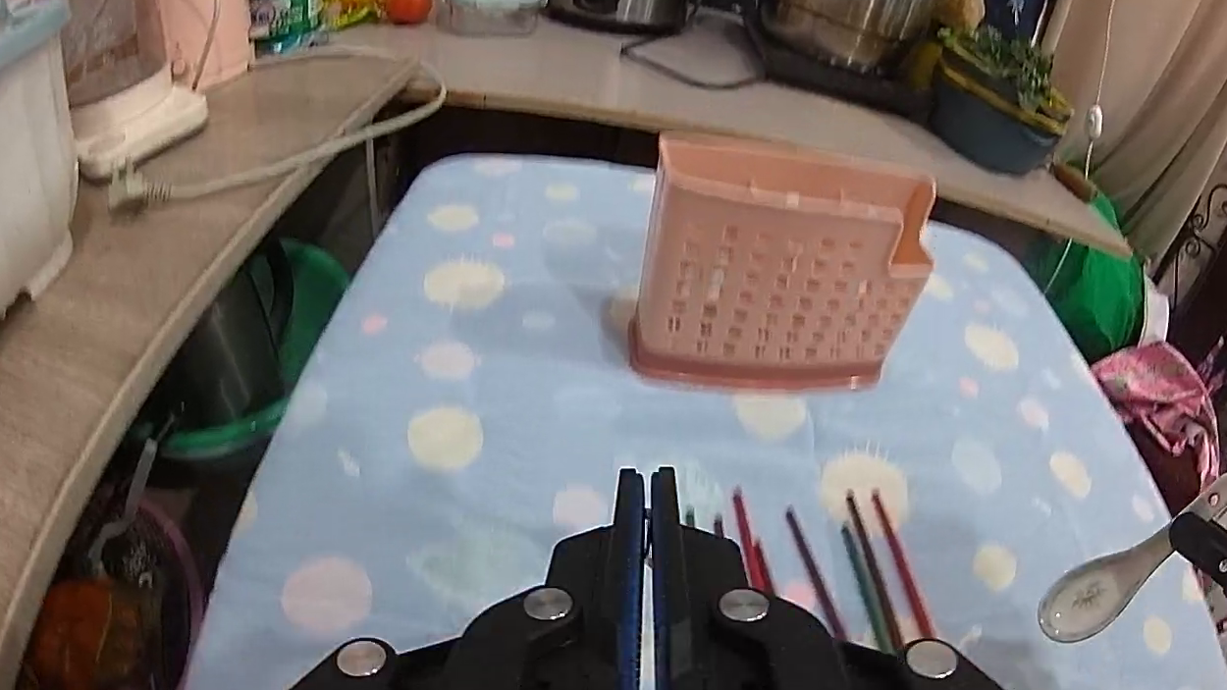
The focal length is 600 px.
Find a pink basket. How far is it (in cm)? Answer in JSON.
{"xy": [779, 291], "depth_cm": 35.1}
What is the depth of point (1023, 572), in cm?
31.4
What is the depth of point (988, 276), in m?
0.59
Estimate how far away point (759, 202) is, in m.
0.31
